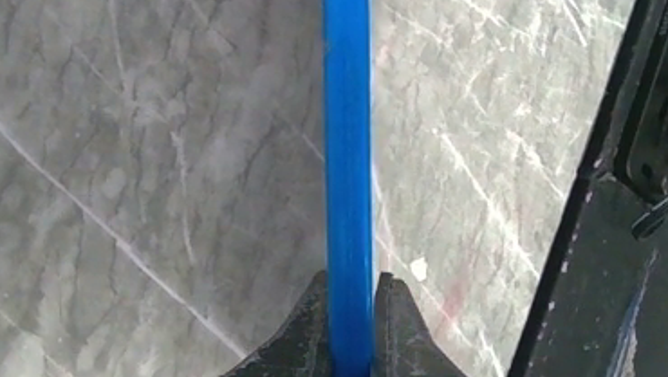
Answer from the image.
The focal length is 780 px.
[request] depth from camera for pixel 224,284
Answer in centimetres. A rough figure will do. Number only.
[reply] 29
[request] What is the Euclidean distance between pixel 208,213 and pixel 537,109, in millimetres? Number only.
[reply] 171
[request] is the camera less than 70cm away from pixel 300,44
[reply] yes
